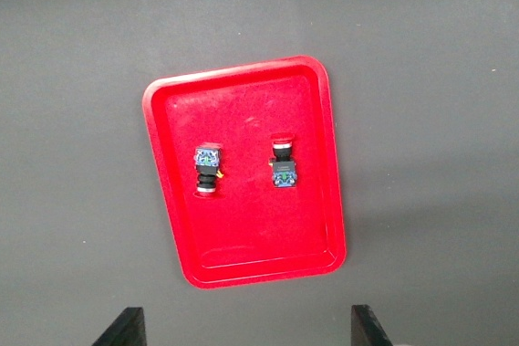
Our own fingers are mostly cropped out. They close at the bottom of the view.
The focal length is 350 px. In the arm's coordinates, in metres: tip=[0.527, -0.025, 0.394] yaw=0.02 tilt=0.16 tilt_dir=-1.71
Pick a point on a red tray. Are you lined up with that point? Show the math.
Red tray: at (251, 237)
Going straight down, the gripper lands at: (271, 173)
Offset right in the image ~ -0.035 m
Offset up in the image ~ -0.106 m
Image right, in the arm's axes = (cos(yaw), sin(yaw)) = (cos(0.02), sin(0.02)) = (1.000, 0.020)
Image up, in the arm's axes = (-sin(yaw), cos(yaw)) = (-0.020, 1.000)
Move = offset right * image right + offset up * image up = -0.035 * (1.000, 0.020) + (-0.106) * (-0.020, 1.000) = (-0.033, -0.107) m
New position = tip + move = (0.527, -0.025) + (-0.033, -0.107) = (0.494, -0.132) m
Distance to move = sqrt((-0.033)**2 + (-0.107)**2) = 0.112 m
Lined up (within 0.02 m)? 0.112 >= 0.02, so no
